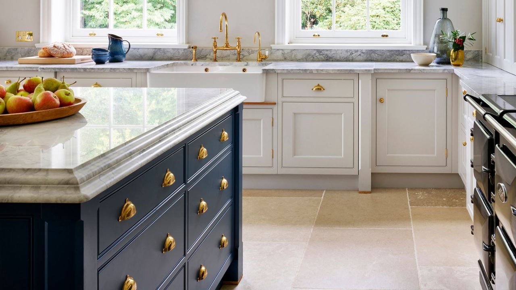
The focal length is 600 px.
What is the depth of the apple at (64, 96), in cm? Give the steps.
Edge pixels: (54, 93), (73, 93)
Actual size ≈ 5.9 cm
Apparent size = 73 - 54 = 19 px
Depth = focal length * actual size / apparent size = 600 * 5.9 / 19 = 186.3 cm
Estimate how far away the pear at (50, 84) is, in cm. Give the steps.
Edge pixels: (42, 83), (61, 83)
Actual size ≈ 6.2 cm
Apparent size = 61 - 42 = 19 px
Depth = focal length * actual size / apparent size = 600 * 6.2 / 19 = 195.8 cm
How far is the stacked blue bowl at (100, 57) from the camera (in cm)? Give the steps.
Edge pixels: (91, 56), (109, 56)
Actual size ≈ 13.4 cm
Apparent size = 109 - 91 = 18 px
Depth = focal length * actual size / apparent size = 600 * 13.4 / 18 = 446.7 cm
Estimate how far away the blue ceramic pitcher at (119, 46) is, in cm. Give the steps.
Edge pixels: (114, 34), (114, 62)
Actual size ≈ 21.2 cm
Apparent size = 62 - 34 = 28 px
Depth = focal length * actual size / apparent size = 600 * 21.2 / 28 = 454.3 cm
